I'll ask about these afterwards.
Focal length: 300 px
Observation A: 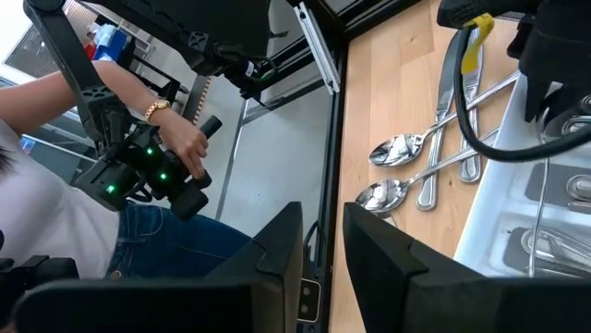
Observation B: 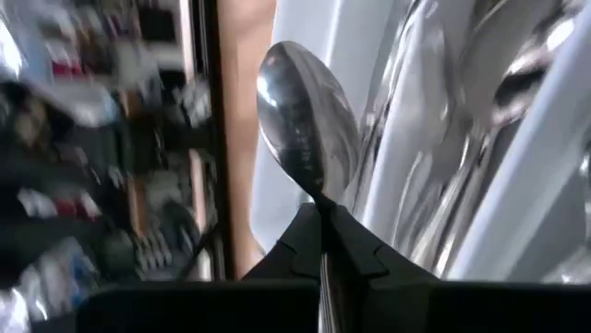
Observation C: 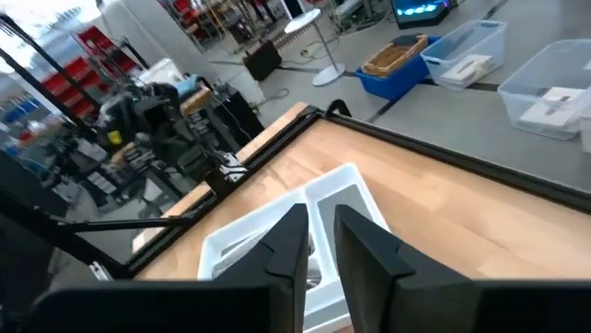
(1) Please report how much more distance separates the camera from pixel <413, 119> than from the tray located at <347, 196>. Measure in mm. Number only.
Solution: 1416
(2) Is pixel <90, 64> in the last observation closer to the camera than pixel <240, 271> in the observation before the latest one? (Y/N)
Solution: N
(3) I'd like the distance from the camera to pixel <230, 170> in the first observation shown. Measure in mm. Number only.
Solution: 2420
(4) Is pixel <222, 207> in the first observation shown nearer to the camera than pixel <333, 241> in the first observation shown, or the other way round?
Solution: pixel <333, 241> in the first observation shown
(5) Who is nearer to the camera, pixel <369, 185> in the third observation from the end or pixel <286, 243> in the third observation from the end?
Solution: pixel <286, 243> in the third observation from the end
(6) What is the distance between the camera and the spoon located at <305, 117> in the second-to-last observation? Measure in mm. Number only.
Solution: 99
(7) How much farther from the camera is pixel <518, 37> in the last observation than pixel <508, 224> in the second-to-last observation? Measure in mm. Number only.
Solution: 1987
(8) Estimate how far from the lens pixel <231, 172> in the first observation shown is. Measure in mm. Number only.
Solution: 2400
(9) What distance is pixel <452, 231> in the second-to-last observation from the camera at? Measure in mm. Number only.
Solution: 161
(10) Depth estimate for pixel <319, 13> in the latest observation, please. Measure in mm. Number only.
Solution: 2431
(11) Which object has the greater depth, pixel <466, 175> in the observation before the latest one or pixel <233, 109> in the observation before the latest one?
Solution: pixel <233, 109> in the observation before the latest one
